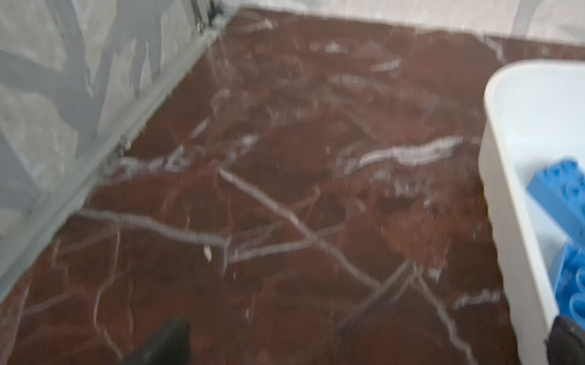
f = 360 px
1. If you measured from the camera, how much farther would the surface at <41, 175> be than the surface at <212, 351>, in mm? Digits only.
140
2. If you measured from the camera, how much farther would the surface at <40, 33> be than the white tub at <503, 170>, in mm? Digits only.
149
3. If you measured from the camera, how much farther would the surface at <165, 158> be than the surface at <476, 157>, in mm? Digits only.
41
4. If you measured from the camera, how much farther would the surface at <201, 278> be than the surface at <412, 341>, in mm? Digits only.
42
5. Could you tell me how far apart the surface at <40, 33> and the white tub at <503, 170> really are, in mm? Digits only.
353
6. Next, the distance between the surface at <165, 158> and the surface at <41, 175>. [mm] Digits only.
121
